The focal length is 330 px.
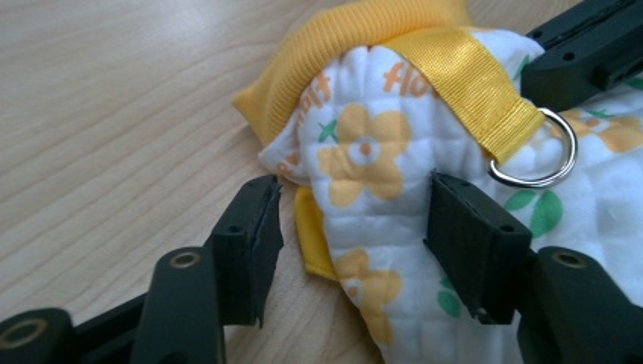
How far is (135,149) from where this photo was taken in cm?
13.7

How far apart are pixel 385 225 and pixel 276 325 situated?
55mm

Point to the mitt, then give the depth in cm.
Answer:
(364, 143), 10.2 cm

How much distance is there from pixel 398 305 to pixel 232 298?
1.75 inches

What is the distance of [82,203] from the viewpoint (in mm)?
122

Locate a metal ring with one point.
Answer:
[543, 163]

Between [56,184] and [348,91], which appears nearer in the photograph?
[348,91]

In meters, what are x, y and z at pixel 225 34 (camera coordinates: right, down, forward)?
(-0.053, -0.081, 0.180)

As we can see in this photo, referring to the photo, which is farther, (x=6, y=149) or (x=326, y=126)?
(x=6, y=149)

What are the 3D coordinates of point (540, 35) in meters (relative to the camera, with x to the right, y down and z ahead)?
(0.073, -0.049, 0.109)

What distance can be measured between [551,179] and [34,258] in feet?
0.541

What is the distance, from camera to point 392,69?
0.318 feet

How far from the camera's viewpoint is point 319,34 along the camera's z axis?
0.337 ft

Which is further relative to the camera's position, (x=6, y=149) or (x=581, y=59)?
(x=6, y=149)

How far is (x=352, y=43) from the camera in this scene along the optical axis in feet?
0.330

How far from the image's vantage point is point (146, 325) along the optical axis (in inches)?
1.97

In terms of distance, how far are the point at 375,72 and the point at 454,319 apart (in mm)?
72

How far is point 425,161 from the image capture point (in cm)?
9.3

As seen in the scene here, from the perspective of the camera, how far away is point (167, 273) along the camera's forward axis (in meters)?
0.061
